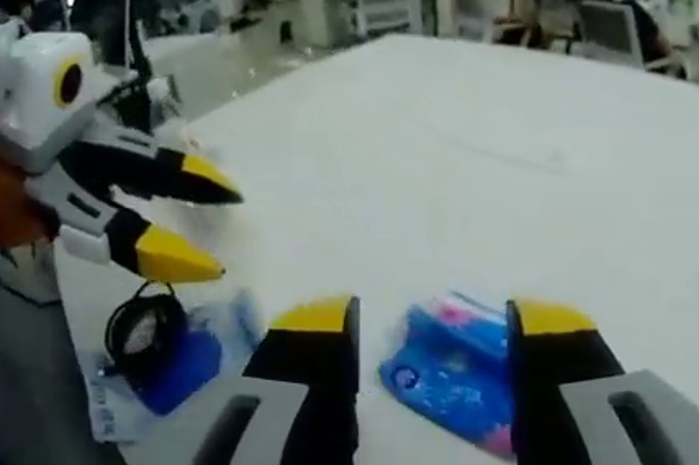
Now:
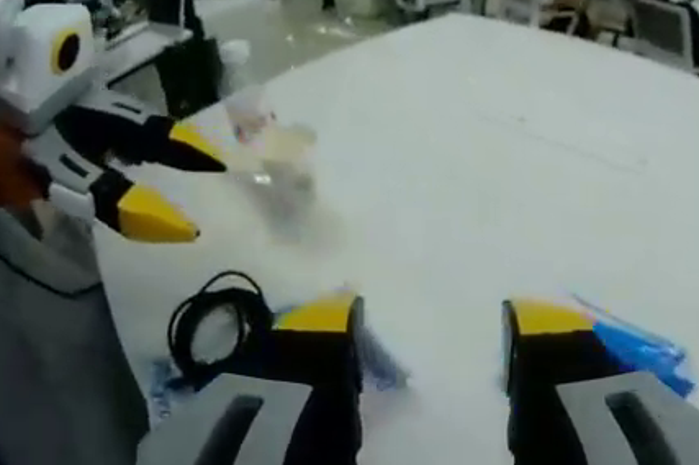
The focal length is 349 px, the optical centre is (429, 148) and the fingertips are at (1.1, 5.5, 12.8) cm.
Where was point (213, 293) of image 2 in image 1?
[147, 299]
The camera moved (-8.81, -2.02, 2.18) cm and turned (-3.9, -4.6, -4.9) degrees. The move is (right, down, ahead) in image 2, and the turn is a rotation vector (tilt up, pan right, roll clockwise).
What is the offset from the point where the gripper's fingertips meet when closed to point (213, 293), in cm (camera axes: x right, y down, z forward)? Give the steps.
Same point in image 1: (147, 299)
Lens distortion: too large to triangulate
Depth by eye ≈ 25.2 cm
Right of the camera ≈ -19.6 cm
Down from the camera ≈ 13.2 cm
Offset = (right, down, depth) - fingertips = (-19.6, 13.2, 25.2) - (1.1, 5.5, 12.8) = (-20.7, 7.7, 12.4) cm
Would the fingertips close on that exact spot? no
